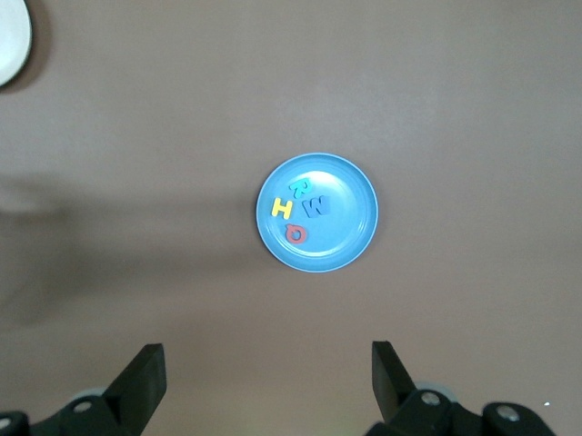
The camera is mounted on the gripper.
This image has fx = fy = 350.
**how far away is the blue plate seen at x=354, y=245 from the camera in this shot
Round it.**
Approximately 59 cm

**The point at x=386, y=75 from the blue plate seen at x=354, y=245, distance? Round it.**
Approximately 28 cm

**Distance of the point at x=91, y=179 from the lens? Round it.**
Approximately 58 cm

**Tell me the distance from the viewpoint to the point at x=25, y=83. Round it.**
Approximately 56 cm

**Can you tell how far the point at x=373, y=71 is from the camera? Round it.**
Approximately 56 cm

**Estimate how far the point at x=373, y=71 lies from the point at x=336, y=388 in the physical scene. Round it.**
Approximately 56 cm

